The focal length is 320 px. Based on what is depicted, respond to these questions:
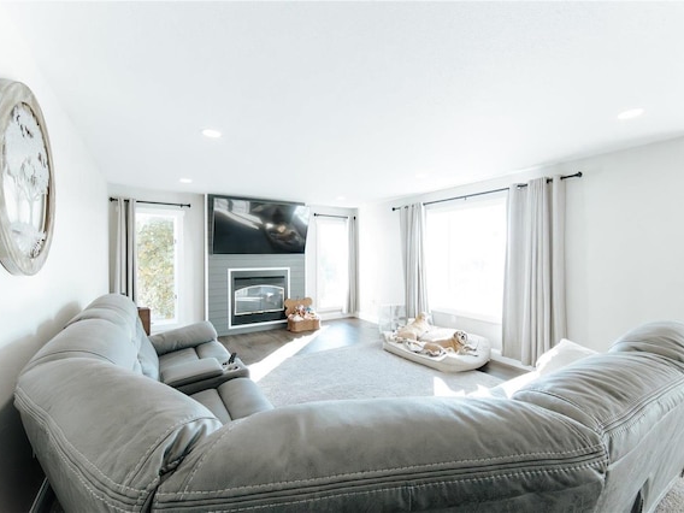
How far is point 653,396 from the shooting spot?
858 millimetres

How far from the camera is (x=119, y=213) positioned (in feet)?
15.5

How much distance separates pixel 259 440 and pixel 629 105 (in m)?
2.87

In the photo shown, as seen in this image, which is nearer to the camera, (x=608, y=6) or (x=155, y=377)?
(x=608, y=6)

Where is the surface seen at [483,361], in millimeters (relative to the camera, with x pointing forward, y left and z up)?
(3874, -1767, -1310)

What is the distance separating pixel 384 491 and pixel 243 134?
2.70 metres

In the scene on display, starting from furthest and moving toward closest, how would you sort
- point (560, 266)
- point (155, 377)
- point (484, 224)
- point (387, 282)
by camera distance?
1. point (387, 282)
2. point (484, 224)
3. point (560, 266)
4. point (155, 377)

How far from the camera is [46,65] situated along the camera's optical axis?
1.74 metres

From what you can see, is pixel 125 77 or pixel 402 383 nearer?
pixel 125 77

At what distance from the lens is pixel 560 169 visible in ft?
11.3

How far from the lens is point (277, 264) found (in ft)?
20.3

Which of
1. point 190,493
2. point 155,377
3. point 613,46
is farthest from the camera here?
point 155,377

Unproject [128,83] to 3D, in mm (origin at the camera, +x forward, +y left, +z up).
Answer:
(1905, 1226, 997)

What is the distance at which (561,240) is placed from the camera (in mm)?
3388

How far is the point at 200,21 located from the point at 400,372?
355 cm

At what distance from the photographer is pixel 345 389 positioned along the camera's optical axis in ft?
10.8

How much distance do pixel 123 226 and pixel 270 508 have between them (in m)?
5.32

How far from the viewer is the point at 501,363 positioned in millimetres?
4015

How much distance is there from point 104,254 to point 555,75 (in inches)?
195

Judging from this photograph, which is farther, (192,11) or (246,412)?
(246,412)

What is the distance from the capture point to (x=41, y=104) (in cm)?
181

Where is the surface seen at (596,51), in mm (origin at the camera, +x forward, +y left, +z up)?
(1485, -1239, 996)

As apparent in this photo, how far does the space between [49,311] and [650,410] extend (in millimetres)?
2750
